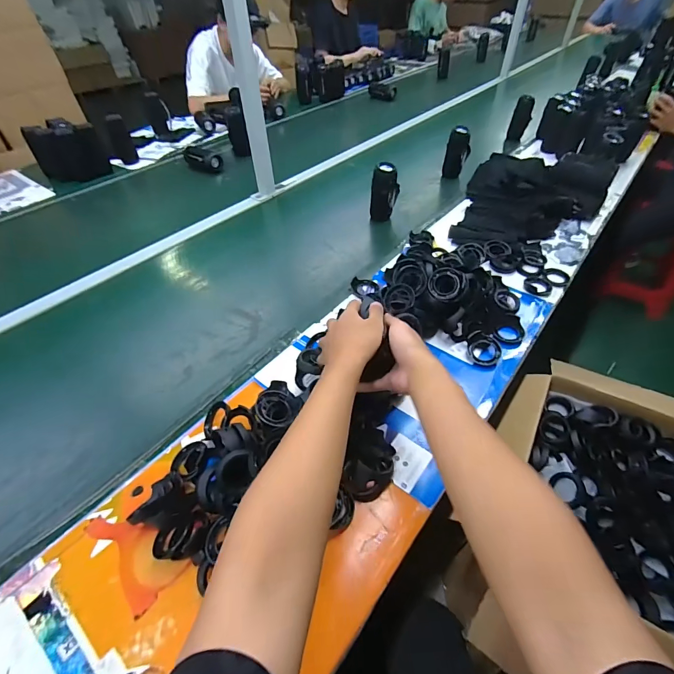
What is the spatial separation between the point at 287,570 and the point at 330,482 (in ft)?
0.29

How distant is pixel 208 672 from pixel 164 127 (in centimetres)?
196.4

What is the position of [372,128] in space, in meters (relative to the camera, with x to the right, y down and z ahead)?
(0.209, -1.193, 2.098)

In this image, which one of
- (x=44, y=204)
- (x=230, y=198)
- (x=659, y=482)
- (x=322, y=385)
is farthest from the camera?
(x=230, y=198)

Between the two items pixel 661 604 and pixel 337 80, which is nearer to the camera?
pixel 661 604

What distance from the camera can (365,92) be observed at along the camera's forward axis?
2.07 metres

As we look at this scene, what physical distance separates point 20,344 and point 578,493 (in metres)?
1.16

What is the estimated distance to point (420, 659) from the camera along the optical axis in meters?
0.55

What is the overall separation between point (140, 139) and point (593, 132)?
5.826ft

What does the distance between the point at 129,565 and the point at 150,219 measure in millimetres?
1372

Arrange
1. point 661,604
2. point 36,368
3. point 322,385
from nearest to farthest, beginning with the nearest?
point 322,385
point 661,604
point 36,368

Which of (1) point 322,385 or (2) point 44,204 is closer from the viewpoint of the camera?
(1) point 322,385

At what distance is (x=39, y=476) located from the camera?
603mm

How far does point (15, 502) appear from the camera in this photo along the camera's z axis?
21.82 inches

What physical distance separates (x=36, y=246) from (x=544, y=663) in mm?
1616

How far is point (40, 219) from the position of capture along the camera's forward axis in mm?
1236

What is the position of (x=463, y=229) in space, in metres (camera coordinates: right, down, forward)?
(0.338, -0.285, 0.962)

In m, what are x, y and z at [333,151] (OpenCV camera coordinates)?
(-0.017, -1.032, 2.038)

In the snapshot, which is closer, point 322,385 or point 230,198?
point 322,385

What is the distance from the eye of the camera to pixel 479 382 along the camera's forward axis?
66.1cm

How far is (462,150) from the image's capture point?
1223 millimetres

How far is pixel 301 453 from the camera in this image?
35.3 centimetres

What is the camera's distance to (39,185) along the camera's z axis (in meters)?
1.32
